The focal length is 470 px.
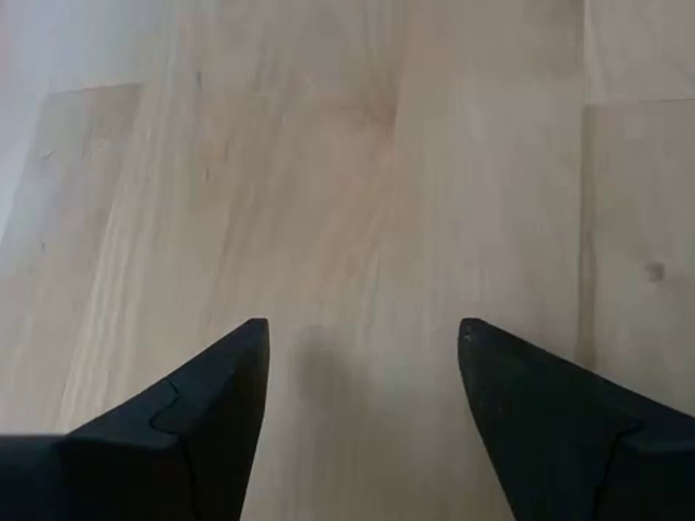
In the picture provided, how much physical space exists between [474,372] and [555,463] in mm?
28

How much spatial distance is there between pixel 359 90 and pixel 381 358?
7.6 cm

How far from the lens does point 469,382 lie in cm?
10.0

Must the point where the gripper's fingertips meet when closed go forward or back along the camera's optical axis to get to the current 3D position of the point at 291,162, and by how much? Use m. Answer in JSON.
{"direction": "forward", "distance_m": 0.026}

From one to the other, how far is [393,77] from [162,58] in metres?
0.09

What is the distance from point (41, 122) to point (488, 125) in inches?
6.34

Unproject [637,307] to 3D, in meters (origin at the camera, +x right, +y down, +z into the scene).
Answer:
(0.062, 0.010, 0.103)

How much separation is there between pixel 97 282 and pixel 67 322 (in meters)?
0.02

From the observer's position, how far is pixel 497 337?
0.09m

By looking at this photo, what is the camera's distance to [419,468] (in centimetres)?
10.6

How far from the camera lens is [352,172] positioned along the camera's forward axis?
0.13 metres

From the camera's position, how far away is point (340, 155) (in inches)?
5.19

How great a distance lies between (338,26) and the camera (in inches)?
5.66

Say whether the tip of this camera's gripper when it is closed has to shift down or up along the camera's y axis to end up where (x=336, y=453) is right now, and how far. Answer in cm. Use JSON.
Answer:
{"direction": "down", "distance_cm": 2.6}

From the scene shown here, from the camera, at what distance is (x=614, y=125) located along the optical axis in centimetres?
11.4

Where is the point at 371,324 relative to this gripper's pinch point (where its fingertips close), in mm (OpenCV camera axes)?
(3, -4, 7)

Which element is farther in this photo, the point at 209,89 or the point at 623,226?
the point at 209,89

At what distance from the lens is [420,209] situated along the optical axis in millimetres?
122

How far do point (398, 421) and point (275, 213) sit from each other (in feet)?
0.21

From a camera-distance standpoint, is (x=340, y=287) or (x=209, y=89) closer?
(x=340, y=287)

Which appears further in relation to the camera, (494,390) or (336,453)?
(336,453)

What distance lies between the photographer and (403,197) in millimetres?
124

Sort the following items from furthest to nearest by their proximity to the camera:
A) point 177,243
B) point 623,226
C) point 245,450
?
point 177,243
point 623,226
point 245,450

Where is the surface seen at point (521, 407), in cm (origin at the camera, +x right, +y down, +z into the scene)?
(2.9, 2.5, 8.0)

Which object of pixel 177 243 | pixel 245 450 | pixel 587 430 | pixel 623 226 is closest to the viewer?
pixel 587 430

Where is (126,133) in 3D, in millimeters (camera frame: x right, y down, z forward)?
(-76, -44, 157)

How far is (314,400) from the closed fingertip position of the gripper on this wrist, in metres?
0.02
